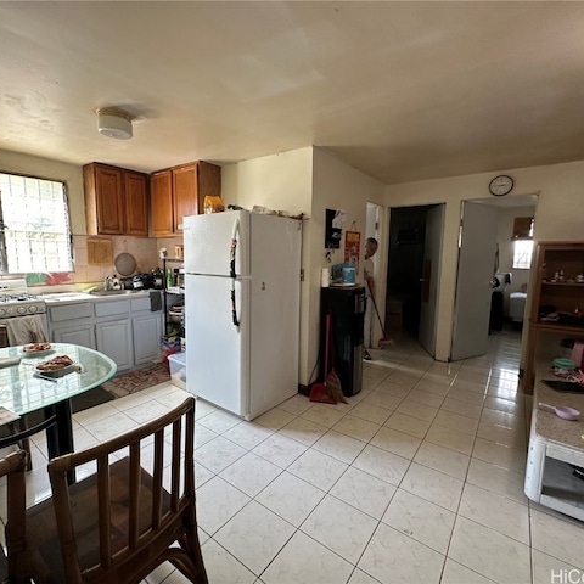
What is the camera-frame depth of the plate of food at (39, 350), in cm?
191.3
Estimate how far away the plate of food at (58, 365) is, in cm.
165.3
